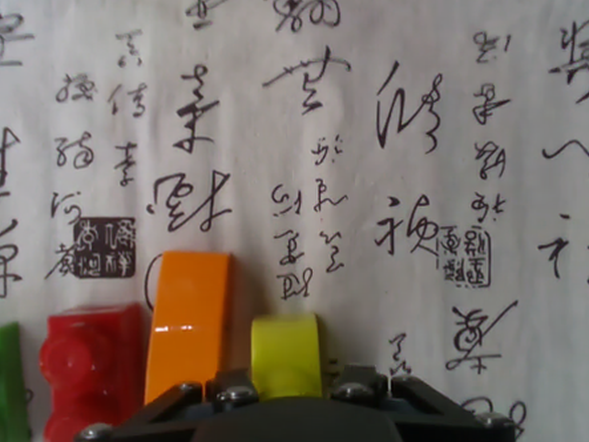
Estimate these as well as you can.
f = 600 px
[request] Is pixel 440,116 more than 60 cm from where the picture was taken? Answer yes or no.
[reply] no
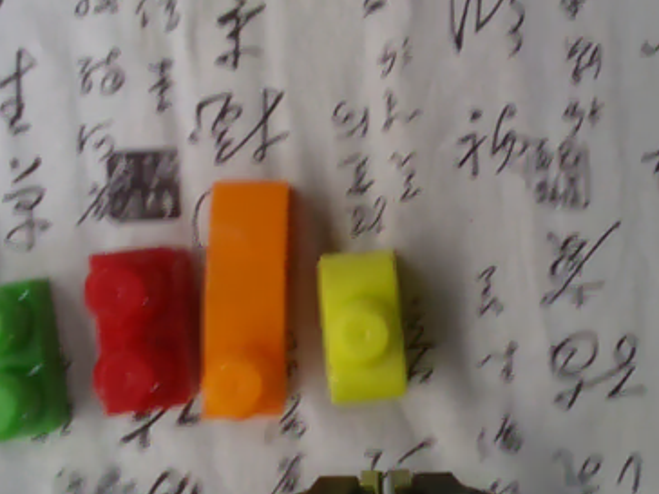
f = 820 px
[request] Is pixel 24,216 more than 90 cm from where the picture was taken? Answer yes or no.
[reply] no
